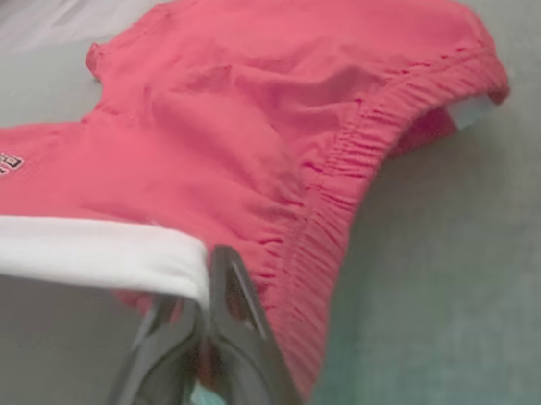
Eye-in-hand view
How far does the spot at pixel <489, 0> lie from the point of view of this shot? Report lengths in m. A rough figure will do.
0.30 m.
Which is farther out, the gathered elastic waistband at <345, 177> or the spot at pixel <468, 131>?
The spot at pixel <468, 131>.
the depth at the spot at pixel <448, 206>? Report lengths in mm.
193 mm.
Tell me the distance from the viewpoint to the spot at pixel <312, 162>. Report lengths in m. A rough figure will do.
0.17 m.
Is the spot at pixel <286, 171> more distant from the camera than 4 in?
Yes.
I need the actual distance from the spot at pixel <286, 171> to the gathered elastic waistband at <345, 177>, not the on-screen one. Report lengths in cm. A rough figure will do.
2 cm.
